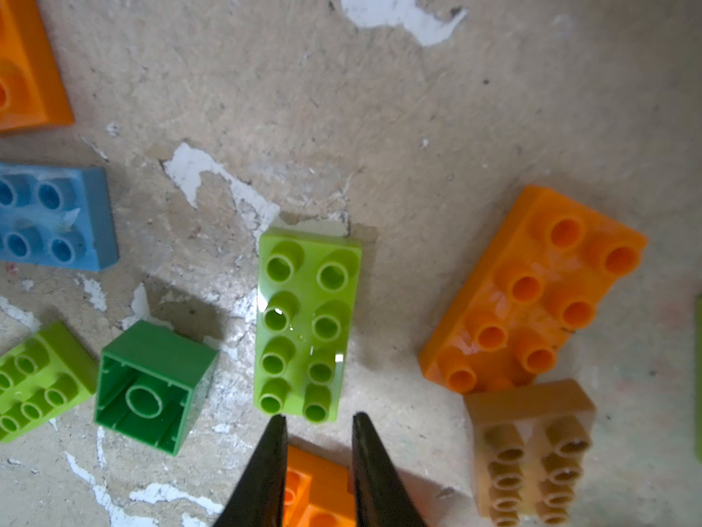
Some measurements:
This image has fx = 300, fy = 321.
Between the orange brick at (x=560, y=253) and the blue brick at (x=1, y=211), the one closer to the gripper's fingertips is the orange brick.
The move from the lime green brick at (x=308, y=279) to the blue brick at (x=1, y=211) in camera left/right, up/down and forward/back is 102 mm left, 20 mm up and 6 mm forward.
